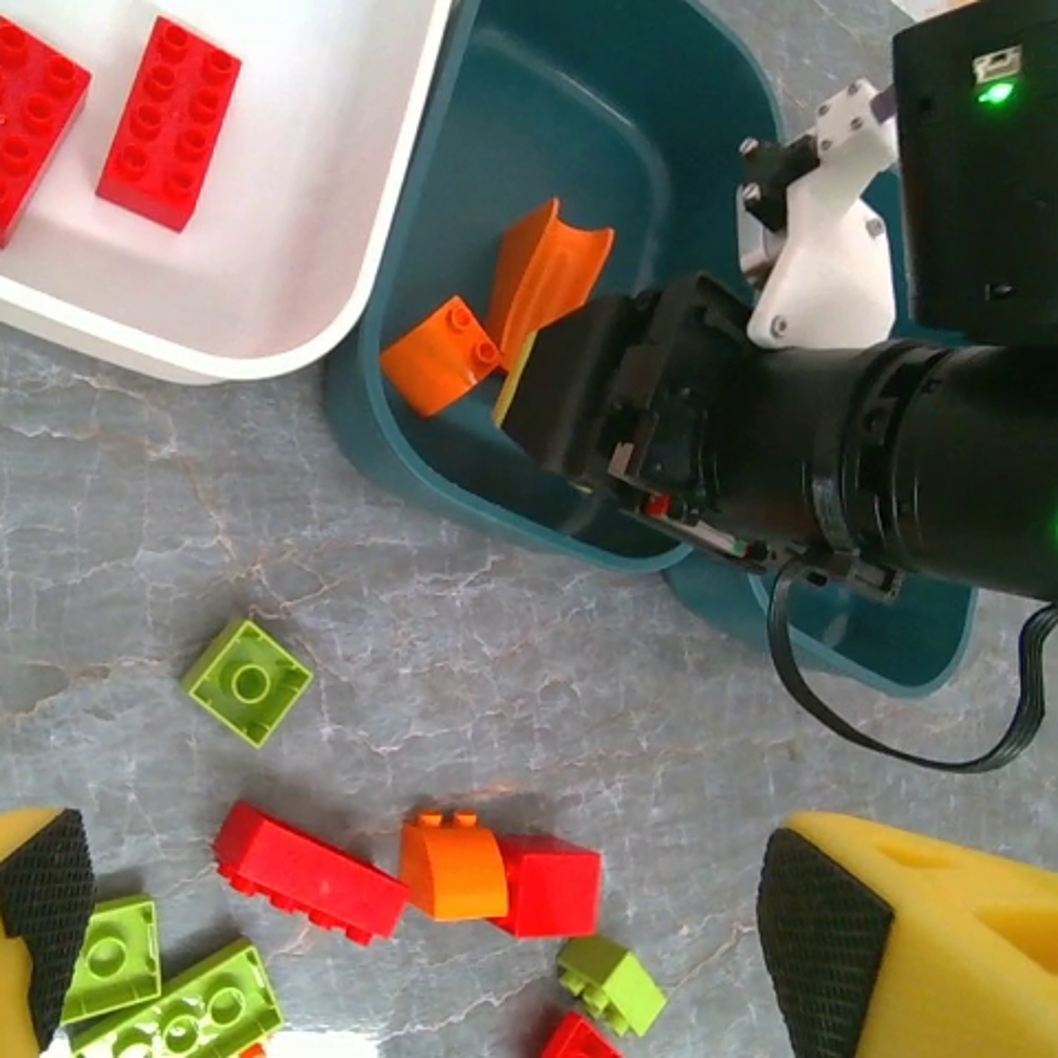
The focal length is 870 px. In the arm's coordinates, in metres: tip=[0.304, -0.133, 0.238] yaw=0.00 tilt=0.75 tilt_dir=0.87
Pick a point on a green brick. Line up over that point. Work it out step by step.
Green brick: at (245, 677)
Spot straight below the gripper: (86, 693)
Gap right in the picture ~ 0.050 m
Gap up in the picture ~ 0.004 m
Picture right, in the arm's axes = (cos(yaw), sin(yaw)) = (cos(0.00), sin(0.00)) = (1.000, 0.000)
Picture up, in the arm's axes = (-sin(yaw), cos(yaw)) = (0.000, 1.000)
Move = gap right * picture right + gap up * picture up = 0.050 * (1.000, 0.000) + 0.004 * (0.000, 1.000) = (0.050, 0.004) m
Goal = tip + move = (0.304, -0.133) + (0.050, 0.004) = (0.354, -0.129) m
Length of the move = sqrt(0.050**2 + 0.004**2) = 0.050 m
Lined up already (within 0.02 m)? 0.050 >= 0.02, so no
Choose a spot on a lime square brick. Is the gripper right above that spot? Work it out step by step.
Lime square brick: at (120, 964)
Spot straight below the gripper: (86, 693)
Gap right in the picture ~ 0.010 m
Gap up in the picture ~ -0.086 m
Picture right, in the arm's axes = (cos(yaw), sin(yaw)) = (cos(0.00), sin(0.00)) = (1.000, 0.000)
Picture up, in the arm's axes = (-sin(yaw), cos(yaw)) = (0.000, 1.000)
Move = gap right * picture right + gap up * picture up = 0.010 * (1.000, 0.000) + (-0.086) * (0.000, 1.000) = (0.010, -0.086) m
Goal = tip + move = (0.304, -0.133) + (0.010, -0.086) = (0.314, -0.219) m
Length of the move = sqrt(0.010**2 + (-0.086)**2) = 0.087 m
Lined up (within 0.02 m)? 0.087 >= 0.02, so no
